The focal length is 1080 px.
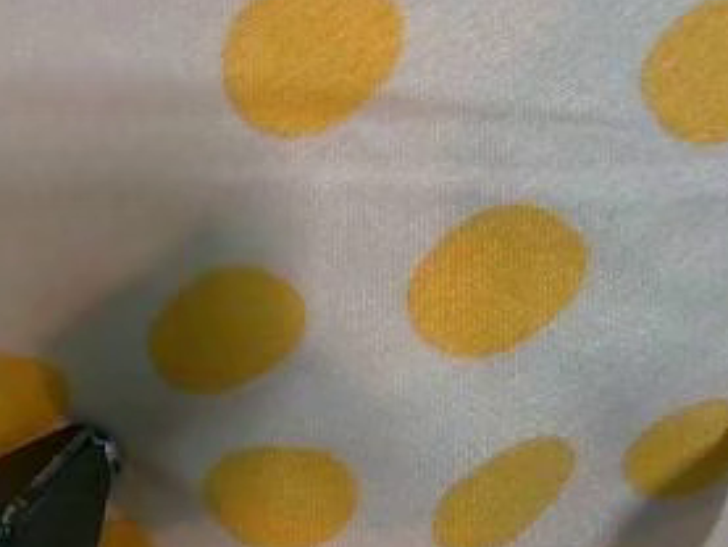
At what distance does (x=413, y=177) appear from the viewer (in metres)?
0.093

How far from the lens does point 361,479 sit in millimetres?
106

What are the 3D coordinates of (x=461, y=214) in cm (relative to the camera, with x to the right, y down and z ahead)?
(0.9, -0.5, 9.5)

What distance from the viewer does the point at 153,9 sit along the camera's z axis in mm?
84

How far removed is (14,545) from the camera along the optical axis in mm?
79

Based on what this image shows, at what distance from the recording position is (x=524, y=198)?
0.096 m

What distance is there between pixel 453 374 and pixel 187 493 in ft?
0.098

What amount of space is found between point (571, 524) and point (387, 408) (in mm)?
28

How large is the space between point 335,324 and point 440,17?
0.094ft

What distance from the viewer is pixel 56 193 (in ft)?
0.295

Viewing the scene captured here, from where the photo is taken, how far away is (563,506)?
0.372 ft

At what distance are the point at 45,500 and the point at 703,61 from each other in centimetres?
6.6

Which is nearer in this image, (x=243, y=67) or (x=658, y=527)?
(x=243, y=67)

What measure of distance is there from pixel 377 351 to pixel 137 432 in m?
0.025

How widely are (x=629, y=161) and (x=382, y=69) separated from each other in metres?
0.024

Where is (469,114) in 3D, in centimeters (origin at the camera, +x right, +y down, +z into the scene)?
(0.9, -1.3, 9.2)

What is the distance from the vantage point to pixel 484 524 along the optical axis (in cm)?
11.1

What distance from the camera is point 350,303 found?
0.098 m

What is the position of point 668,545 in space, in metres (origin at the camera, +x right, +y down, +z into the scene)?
(0.036, 0.032, 0.123)

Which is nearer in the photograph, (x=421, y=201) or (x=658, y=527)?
(x=421, y=201)
